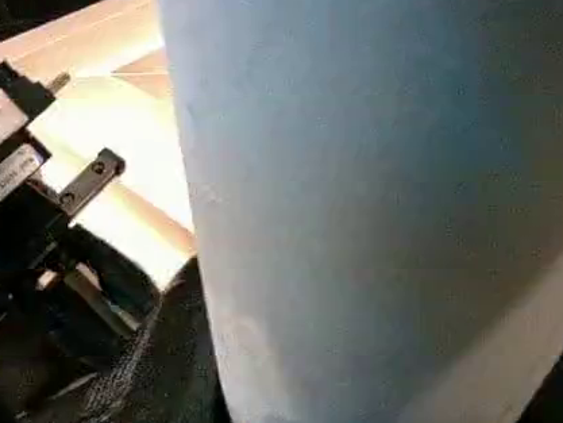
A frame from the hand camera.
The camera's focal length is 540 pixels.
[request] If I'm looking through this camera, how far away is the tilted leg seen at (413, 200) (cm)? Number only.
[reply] 4.5
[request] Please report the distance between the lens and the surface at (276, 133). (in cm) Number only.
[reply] 4.6
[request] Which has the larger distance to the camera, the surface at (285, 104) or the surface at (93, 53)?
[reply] surface at (93, 53)
